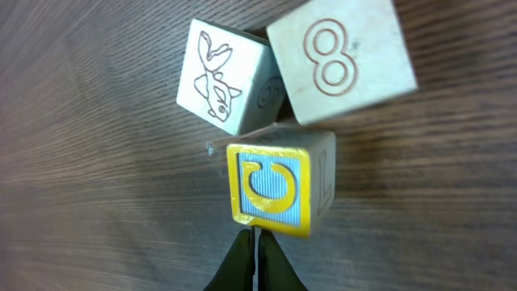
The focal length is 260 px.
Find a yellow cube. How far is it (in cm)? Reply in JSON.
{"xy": [283, 162], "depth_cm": 7.9}
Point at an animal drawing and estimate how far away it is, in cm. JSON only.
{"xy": [212, 88], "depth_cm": 8.6}
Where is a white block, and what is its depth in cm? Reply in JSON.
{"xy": [338, 44], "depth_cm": 6.4}
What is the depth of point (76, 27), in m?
0.166
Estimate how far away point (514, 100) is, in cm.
7.2
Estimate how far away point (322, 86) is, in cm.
6.8
